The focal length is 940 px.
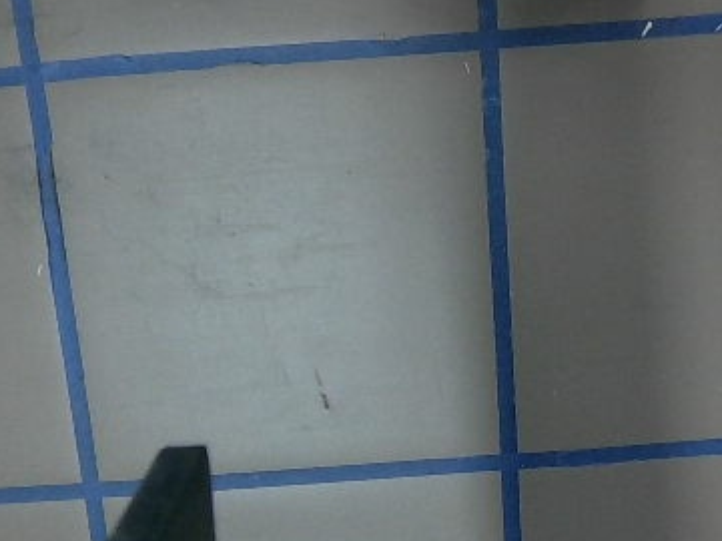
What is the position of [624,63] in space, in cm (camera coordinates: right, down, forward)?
(13.7, -10.8, 47.6)

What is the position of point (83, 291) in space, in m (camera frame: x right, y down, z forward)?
(-0.150, 0.011, 0.520)

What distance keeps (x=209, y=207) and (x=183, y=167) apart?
0.082 feet

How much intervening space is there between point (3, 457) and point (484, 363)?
274 mm

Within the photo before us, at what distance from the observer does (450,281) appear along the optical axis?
508mm

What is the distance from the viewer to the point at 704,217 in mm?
492

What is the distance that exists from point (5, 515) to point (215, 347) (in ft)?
0.521

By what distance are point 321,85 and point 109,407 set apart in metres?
0.215

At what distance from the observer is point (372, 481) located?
0.538 m

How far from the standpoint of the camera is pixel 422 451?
53.2 centimetres

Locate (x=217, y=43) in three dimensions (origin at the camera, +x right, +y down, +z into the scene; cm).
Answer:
(-7.4, -11.7, 48.4)

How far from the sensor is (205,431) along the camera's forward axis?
53.6 cm

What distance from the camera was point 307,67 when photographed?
48.5cm

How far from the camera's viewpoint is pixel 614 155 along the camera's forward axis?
48.7cm

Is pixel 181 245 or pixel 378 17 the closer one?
pixel 378 17

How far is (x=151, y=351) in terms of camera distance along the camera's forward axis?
526mm

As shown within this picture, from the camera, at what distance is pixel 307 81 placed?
0.487 metres

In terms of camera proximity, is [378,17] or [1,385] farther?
[1,385]

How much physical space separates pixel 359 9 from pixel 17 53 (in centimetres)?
17.8

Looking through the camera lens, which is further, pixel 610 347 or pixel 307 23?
pixel 610 347

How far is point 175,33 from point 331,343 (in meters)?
0.184
